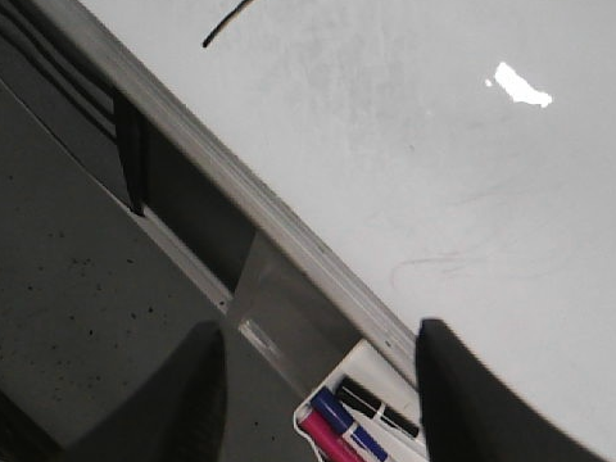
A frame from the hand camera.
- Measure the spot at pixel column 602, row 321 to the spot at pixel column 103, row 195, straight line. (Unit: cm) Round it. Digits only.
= 103
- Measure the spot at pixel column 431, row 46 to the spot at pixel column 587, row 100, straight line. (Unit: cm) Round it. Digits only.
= 7
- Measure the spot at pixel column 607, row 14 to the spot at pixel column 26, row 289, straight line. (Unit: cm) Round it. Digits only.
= 105
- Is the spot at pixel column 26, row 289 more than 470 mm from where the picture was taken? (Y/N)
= Y
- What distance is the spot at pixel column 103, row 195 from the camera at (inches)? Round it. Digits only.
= 46
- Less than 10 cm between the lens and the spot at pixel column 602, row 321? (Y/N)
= N
